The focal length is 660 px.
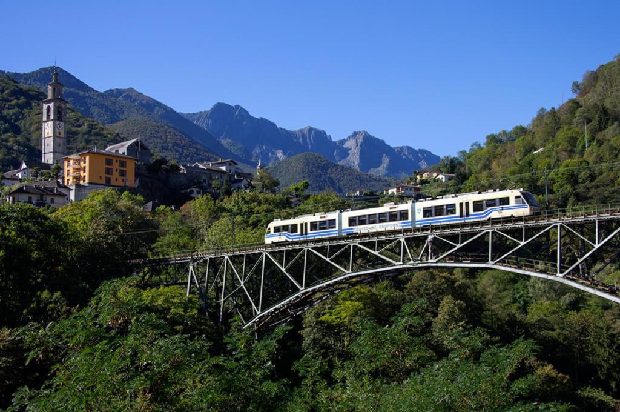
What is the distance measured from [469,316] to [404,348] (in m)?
18.9

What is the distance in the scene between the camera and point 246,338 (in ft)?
109

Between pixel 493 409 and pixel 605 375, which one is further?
pixel 605 375

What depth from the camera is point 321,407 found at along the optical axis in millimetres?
28969

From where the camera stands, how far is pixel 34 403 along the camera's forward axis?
74.7 ft

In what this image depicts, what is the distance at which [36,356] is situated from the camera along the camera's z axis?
31984 millimetres

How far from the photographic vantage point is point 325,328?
4694 centimetres

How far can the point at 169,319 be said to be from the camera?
42.3 metres

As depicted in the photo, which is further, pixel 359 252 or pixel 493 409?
pixel 359 252

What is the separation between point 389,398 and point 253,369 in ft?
22.3

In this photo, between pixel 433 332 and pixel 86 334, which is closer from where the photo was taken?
pixel 86 334

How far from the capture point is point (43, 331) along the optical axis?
29.6m

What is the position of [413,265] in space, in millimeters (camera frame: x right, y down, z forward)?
(5861, 3332, 37375)

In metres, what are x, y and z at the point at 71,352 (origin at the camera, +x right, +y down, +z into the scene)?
(-10.30, 6.32, 28.64)

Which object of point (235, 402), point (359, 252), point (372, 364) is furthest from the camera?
point (359, 252)

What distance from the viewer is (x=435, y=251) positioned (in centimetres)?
5662

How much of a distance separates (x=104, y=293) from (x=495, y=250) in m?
36.3

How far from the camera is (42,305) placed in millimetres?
40406

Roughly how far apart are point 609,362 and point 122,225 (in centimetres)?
4461

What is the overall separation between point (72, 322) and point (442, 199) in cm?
2124

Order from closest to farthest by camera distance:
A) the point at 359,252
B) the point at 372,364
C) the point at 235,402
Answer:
the point at 235,402
the point at 372,364
the point at 359,252

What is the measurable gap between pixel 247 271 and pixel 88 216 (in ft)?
63.3

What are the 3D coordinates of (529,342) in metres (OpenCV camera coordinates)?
(11.98, 7.42, 36.16)
